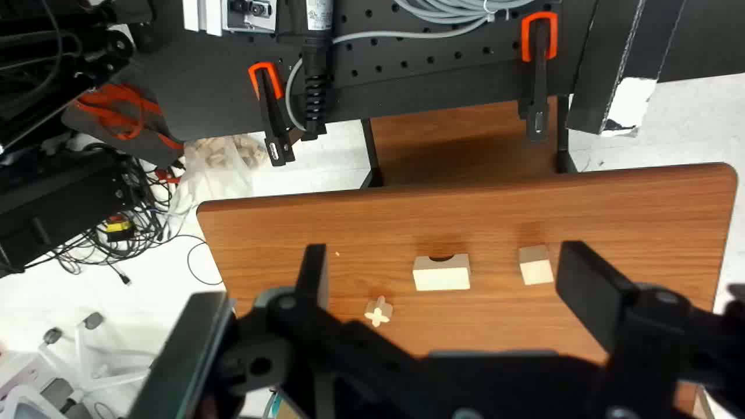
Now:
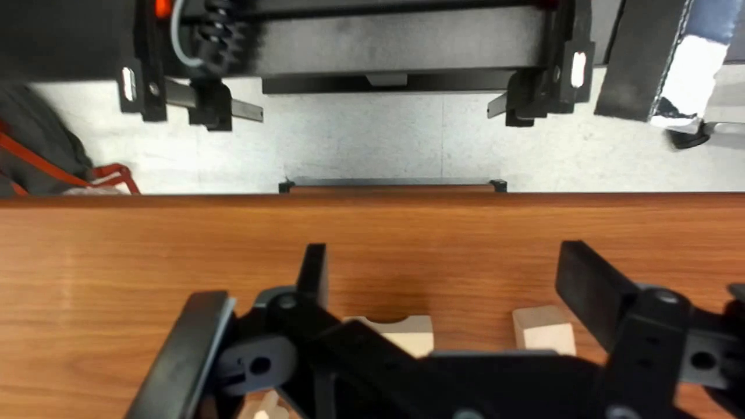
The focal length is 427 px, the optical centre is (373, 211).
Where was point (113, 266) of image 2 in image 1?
[280, 236]
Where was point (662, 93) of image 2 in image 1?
[608, 116]
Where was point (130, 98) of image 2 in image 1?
[276, 158]
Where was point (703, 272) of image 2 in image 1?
[644, 220]
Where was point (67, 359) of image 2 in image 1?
[265, 284]
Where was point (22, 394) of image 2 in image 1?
[246, 302]
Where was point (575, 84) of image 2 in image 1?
[537, 130]
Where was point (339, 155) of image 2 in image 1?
hidden
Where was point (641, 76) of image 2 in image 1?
[594, 105]
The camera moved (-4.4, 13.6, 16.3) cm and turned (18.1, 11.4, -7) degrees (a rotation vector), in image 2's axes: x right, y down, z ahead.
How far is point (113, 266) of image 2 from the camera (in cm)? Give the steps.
Match in image 1: (280, 236)
Lens distortion: small
Corrected for the turn = (280, 236) rotated by (-18.1, -11.4, 7) degrees = (163, 366)
Shift in y = 366 − 266 = 100 px
Pixels from centre = 366 − 211 = 155 px
Depth = (focal length × move down − pixels from centre × move ahead) ÷ shift = (427 × 13.6 − 155 × 16.3) ÷ 100 = (5807.2 − 2526.5) ÷ 100 = 3280.7 ÷ 100 = 32.8 cm
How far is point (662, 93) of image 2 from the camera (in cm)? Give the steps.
Match in image 1: (608, 116)
Lens distortion: small
Corrected for the turn = (608, 116) rotated by (-18.1, -11.4, 7) degrees = (506, 277)
Shift in y = 277 − 93 = 184 px
Pixels from centre = 277 − 211 = 66 px
Depth = (focal length × move down − pixels from centre × move ahead) ÷ shift = (427 × 13.6 − 66 × 16.3) ÷ 184 = (5807.2 − 1075.8) ÷ 184 = 4731.4 ÷ 184 = 25.7 cm
